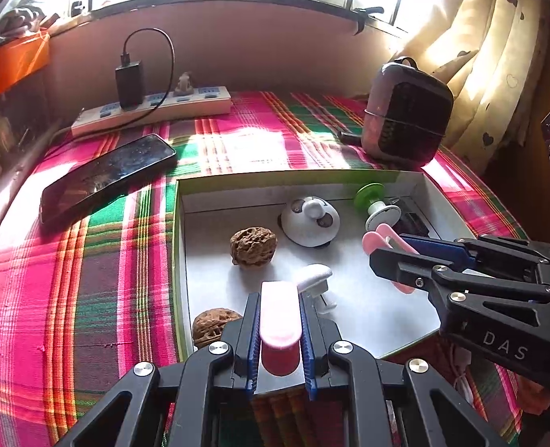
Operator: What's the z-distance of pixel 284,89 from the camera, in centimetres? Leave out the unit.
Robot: 47.2
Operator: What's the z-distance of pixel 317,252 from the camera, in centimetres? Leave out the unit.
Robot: 18.2
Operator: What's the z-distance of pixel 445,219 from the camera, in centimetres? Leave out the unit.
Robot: 20.4
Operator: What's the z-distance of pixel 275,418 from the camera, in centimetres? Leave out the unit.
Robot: 10.2
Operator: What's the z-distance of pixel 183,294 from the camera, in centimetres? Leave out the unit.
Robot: 13.2
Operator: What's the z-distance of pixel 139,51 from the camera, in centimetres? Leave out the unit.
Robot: 33.9
